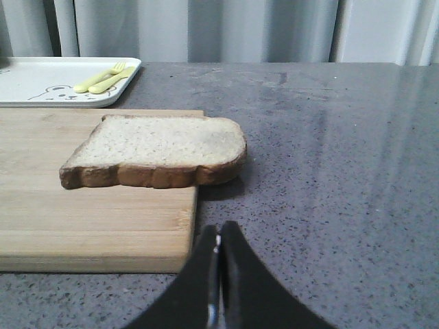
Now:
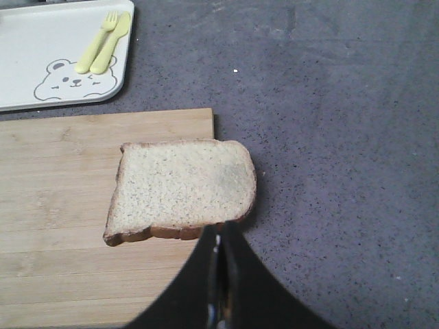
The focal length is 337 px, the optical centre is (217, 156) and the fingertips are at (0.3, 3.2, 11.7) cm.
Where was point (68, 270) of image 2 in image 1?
[6, 205]
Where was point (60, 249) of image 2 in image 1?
[3, 189]
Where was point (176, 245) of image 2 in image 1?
[146, 192]
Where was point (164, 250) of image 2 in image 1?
[130, 195]
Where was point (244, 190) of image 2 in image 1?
[232, 147]
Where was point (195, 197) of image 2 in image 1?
[175, 149]
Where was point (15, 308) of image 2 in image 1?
out of view
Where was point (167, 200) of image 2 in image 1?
[143, 149]
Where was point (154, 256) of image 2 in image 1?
[117, 199]
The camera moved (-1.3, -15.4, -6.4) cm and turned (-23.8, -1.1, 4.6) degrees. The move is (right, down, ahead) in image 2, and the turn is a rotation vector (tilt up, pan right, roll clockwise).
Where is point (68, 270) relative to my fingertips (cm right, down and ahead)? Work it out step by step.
Match in image 1: (6, 205)
Lens distortion: small
With the camera's turn undone = (6, 205) rotated by (23.8, 1.1, -4.6) degrees = (10, 80)
Disparity in y = 80 - 270 = -190 px
Pixels from centre = 80 - 156 = -76 px
Depth = (focal length * move down - pixels from centre * move ahead) / disparity = (337 * (-15.4) - (-76) * (-6.4)) / (-190) = (-5189.8 - 486.4) / (-190) = -5676.2 / (-190) = 29.9 cm
Right of the camera: about -13.0 cm
Down from the camera: about 10.0 cm
Offset = (right, down, depth) - fingertips = (-13.0, 10.0, 29.9) - (0.3, 3.2, 11.7) = (-13.3, 6.8, 18.2) cm
Would closing now pinch that exact spot? no
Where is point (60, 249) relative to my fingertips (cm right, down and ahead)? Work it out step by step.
Match in image 1: (3, 189)
Lens distortion: small
With the camera's turn undone = (3, 189) rotated by (23.8, 1.1, -4.6) degrees = (2, 64)
Disparity in y = 64 - 249 = -185 px
Pixels from centre = 64 - 156 = -92 px
Depth = (focal length * move down - pixels from centre * move ahead) / disparity = (337 * (-15.4) - (-92) * (-6.4)) / (-185) = (-5189.8 - 588.8) / (-185) = -5778.6 / (-185) = 31.2 cm
Right of the camera: about -14.4 cm
Down from the camera: about 8.5 cm
Offset = (right, down, depth) - fingertips = (-14.4, 8.5, 31.2) - (0.3, 3.2, 11.7) = (-14.7, 5.3, 19.5) cm
Would closing now pinch that exact spot? no
